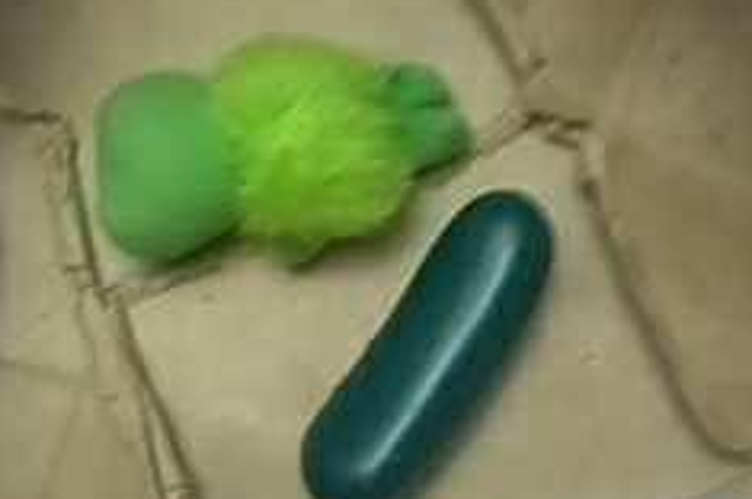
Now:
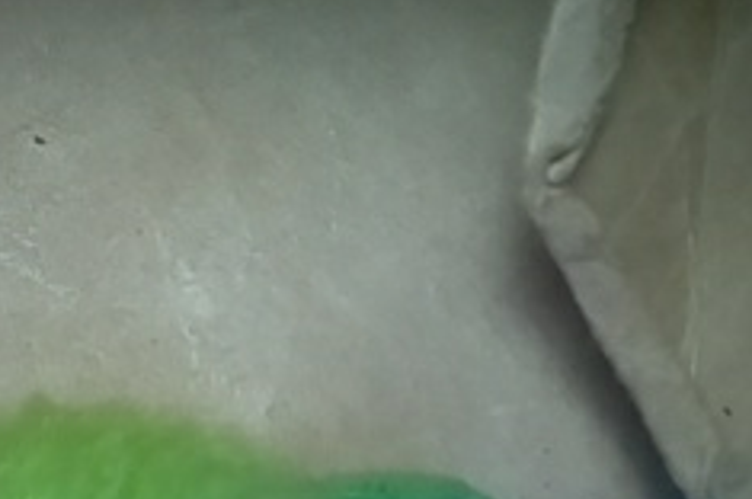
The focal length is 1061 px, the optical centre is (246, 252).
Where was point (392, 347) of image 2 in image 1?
[415, 20]
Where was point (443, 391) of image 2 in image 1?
[434, 37]
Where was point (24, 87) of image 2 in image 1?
out of view
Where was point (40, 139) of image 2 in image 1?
out of view
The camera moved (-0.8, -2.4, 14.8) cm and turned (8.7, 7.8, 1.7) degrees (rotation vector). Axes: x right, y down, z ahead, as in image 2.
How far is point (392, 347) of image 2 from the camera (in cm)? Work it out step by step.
In image 1: (415, 20)
Lens distortion: small
With the camera's turn undone = (415, 20) rotated by (-8.7, -7.8, -1.7) degrees = (263, 184)
Parallax in y = 184 − 347 = -163 px
Pixels from centre = 184 − 252 = -68 px
Depth = (focal length × move down − pixels from centre × move ahead) ÷ parallax = (1061 × (-2.4) − (-68) × 14.8) ÷ (-163) = (-2546.4 − (-1006.4)) ÷ (-163) = -1540 ÷ (-163) = 9.4 cm
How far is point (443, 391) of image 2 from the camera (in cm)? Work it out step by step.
In image 1: (434, 37)
Lens distortion: small
With the camera's turn undone = (434, 37) rotated by (-8.7, -7.8, -1.7) degrees = (281, 200)
Parallax in y = 200 − 391 = -191 px
Pixels from centre = 200 − 252 = -52 px
Depth = (focal length × move down − pixels from centre × move ahead) ÷ parallax = (1061 × (-2.4) − (-52) × 14.8) ÷ (-191) = (-2546.4 − (-769.6)) ÷ (-191) = -1776.8 ÷ (-191) = 9.3 cm
